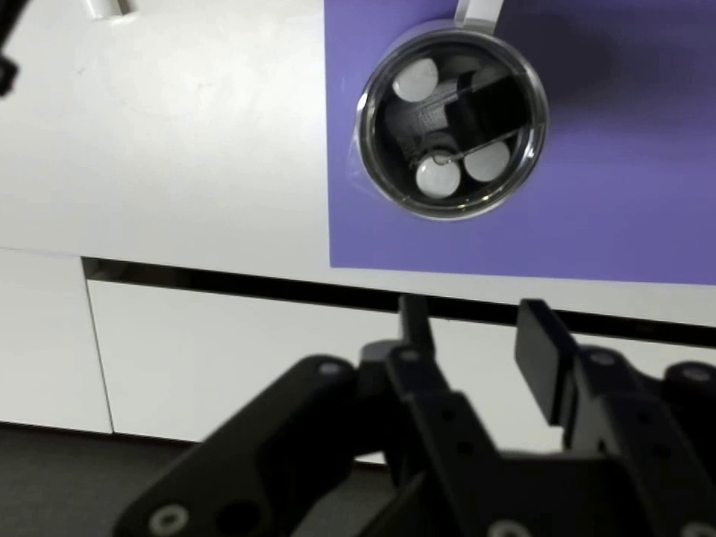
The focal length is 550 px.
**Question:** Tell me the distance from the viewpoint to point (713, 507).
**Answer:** About 0.072 m.

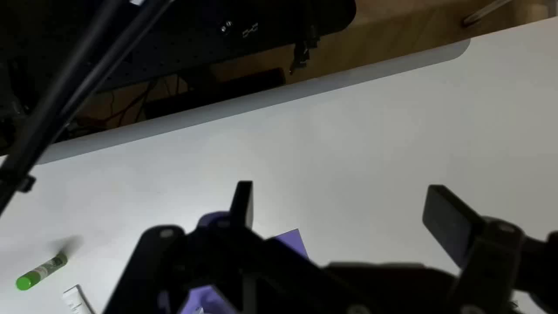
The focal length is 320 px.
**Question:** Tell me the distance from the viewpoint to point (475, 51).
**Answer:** About 0.709 m.

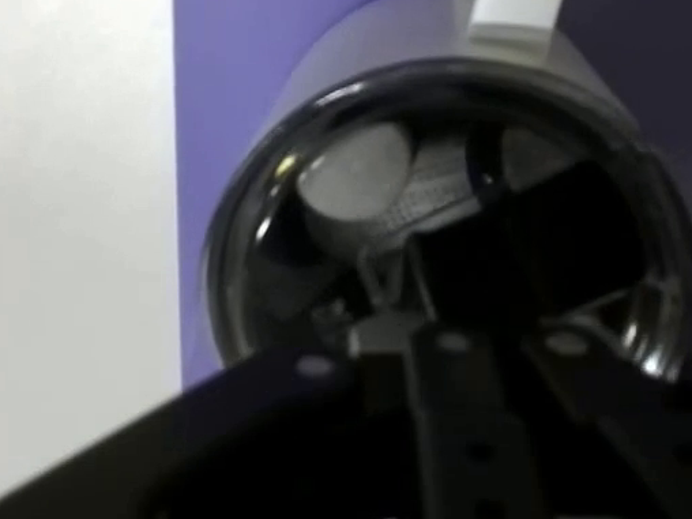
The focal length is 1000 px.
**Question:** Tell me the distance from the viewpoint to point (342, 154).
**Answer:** About 0.170 m.

